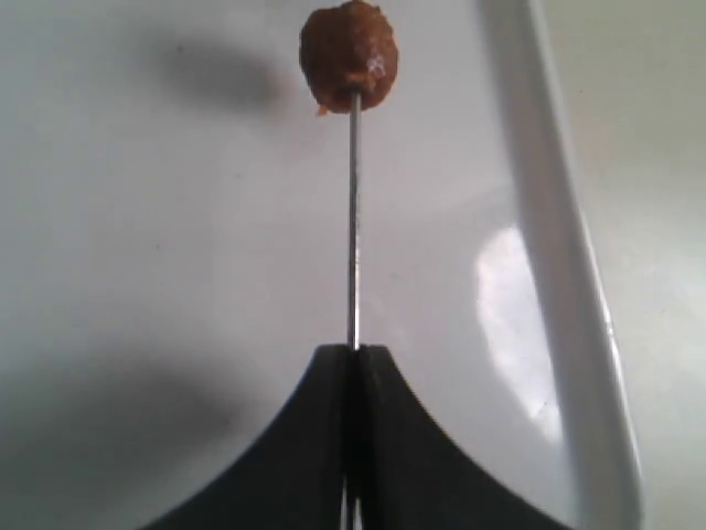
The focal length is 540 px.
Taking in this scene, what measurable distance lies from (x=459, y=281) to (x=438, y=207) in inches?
0.93

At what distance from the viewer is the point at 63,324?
119 mm

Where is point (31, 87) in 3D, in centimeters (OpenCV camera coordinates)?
(-7.3, -3.5, 12.5)

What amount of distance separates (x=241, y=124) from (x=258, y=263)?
0.04 m

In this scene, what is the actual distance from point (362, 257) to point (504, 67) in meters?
0.09

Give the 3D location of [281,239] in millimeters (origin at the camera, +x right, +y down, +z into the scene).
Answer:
(-18, 0, 144)

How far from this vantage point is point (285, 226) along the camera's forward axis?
14.5cm

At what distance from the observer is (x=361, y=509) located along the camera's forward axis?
0.332 ft

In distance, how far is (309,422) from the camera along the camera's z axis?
8.4 centimetres

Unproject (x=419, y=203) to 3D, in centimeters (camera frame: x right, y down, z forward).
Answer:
(2.1, -1.1, 16.5)

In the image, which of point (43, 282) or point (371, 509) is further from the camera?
point (43, 282)

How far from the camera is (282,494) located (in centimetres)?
6.5

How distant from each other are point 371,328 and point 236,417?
0.04 metres

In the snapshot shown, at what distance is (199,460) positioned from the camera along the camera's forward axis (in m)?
0.13

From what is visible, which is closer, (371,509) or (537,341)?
(371,509)

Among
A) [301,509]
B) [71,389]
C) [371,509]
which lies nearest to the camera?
[301,509]

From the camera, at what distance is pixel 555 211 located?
0.18 meters

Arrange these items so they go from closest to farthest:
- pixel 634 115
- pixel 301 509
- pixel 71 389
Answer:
1. pixel 301 509
2. pixel 71 389
3. pixel 634 115

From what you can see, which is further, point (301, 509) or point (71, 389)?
point (71, 389)

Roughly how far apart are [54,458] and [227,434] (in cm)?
3.6

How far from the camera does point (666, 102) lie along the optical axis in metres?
0.23

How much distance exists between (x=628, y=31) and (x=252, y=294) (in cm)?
19.4

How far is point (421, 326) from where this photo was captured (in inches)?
6.24
